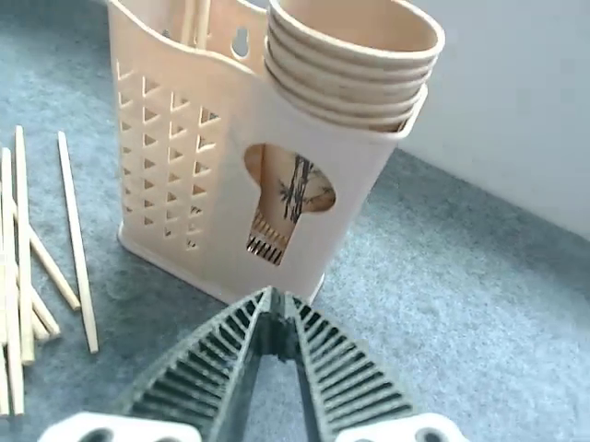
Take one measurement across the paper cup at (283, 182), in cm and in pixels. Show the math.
Physical size ≈ 3.6 cm
Edge pixels: (263, 155), (306, 212)
Size in pixels = √((306 − 263)² + (212 − 155)²) = 71 px
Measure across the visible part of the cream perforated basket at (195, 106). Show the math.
Physical size ≈ 13.2 cm
Edge pixels: (116, 93), (357, 211)
Size in pixels = √((357 − 116)² + (211 − 93)²) = 268 px
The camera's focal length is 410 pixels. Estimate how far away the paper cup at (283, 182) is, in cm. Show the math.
Depth = focal length × physical size ÷ size in pixels = 410 × 3.6 ÷ 71 = 20.8 cm
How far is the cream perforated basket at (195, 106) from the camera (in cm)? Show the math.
Depth = focal length × physical size ÷ size in pixels = 410 × 13.2 ÷ 268 = 20.2 cm
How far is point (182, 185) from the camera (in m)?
0.23
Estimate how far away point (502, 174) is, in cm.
46.7
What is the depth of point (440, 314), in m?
0.33
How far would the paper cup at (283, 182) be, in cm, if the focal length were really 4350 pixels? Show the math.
Depth = focal length × physical size ÷ size in pixels = 4350 × 3.6 ÷ 71 = 220.6 cm
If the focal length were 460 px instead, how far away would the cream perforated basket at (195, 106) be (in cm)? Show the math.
Depth = focal length × physical size ÷ size in pixels = 460 × 13.2 ÷ 268 = 22.7 cm
